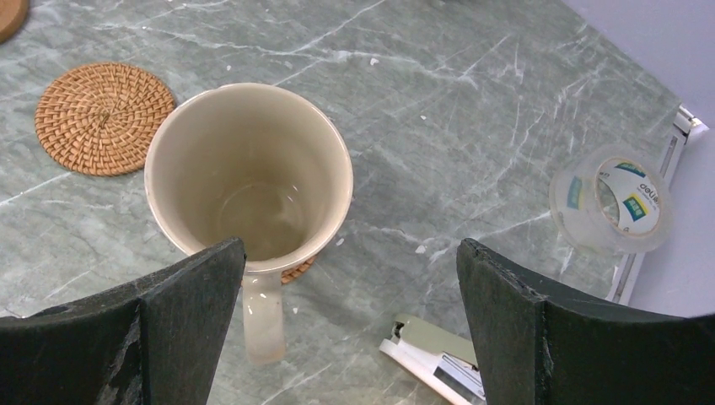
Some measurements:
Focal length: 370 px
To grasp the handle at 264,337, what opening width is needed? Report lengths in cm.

1.8 centimetres.

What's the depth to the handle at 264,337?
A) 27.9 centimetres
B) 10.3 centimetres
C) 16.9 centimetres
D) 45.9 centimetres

C) 16.9 centimetres

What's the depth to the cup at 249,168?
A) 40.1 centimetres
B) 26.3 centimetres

B) 26.3 centimetres

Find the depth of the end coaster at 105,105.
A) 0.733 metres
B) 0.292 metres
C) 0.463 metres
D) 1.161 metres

B) 0.292 metres

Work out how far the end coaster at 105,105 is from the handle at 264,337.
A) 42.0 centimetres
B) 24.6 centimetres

B) 24.6 centimetres

